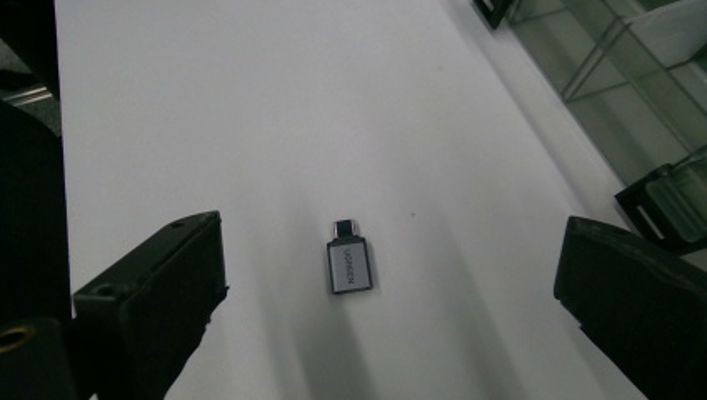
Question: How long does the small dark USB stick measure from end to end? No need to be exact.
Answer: 3 centimeters

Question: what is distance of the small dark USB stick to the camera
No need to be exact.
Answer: 13 centimeters

